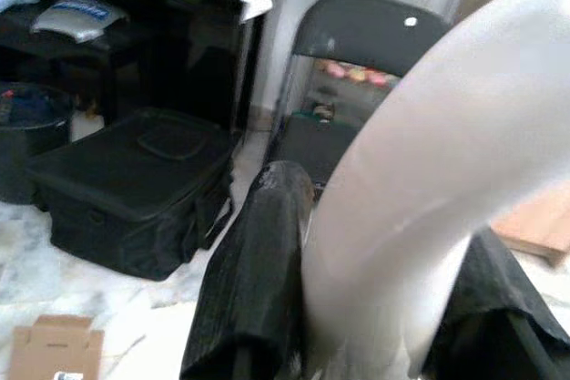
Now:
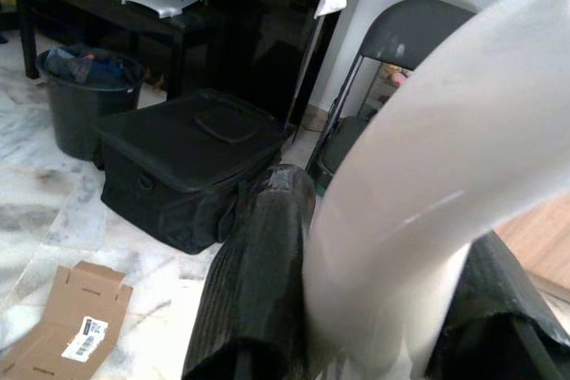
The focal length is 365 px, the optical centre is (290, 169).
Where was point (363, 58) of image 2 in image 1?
[298, 57]
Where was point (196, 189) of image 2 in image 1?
[152, 215]
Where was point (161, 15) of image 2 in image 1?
[81, 39]
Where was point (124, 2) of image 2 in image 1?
[36, 30]
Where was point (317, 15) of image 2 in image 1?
[245, 20]
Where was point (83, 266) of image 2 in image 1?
[43, 320]
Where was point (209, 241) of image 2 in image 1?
[176, 264]
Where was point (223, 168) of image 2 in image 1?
[176, 187]
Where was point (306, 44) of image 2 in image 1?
[238, 47]
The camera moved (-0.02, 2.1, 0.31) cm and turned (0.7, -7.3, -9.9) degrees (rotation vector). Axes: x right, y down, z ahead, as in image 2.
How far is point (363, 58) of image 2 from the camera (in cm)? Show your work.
Match in image 1: (298, 57)
Lens distortion: small
With the camera's turn undone = (298, 57) rotated by (-0.7, 7.3, 9.9) degrees = (364, 67)
Disparity in y = 67 - 58 = 9 px, too small to triangulate
Estimated depth ≈ 92.5 cm
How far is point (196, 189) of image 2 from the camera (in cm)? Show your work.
Match in image 1: (152, 215)
Lens distortion: small
With the camera's turn undone = (152, 215) rotated by (-0.7, 7.3, 9.9) degrees = (197, 198)
Disparity in y = 198 - 189 = 9 px, too small to triangulate
Estimated depth ≈ 82.1 cm
